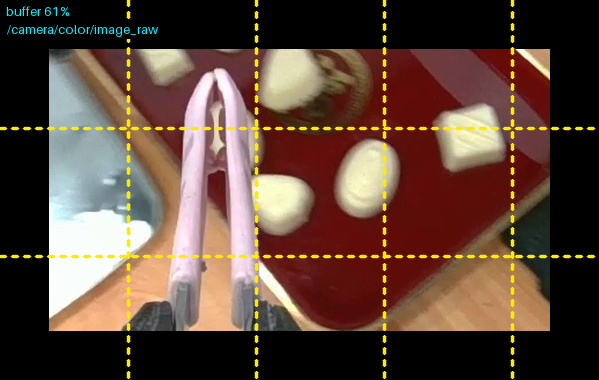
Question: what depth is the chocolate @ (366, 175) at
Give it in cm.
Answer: Approx. 36.3cm

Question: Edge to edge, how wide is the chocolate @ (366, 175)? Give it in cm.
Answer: Approx. 3.0cm

